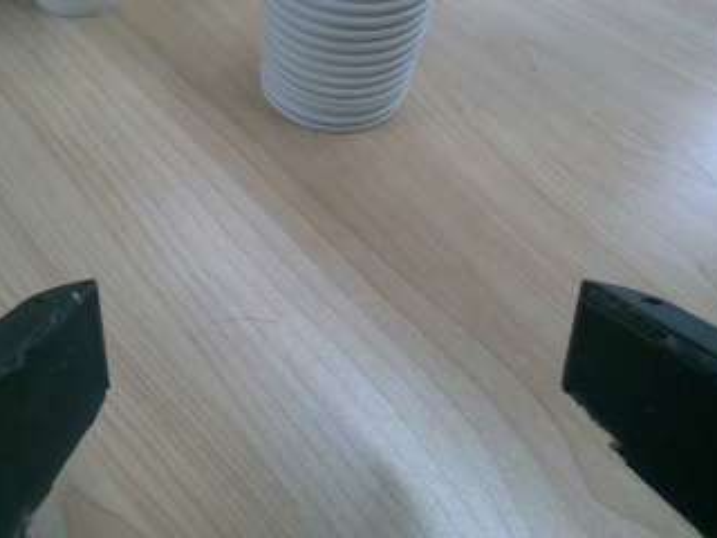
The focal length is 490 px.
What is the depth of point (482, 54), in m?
0.262
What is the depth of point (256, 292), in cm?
18.1
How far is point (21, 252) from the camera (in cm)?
18.5
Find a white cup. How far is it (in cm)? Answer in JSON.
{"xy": [341, 45], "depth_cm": 18.9}
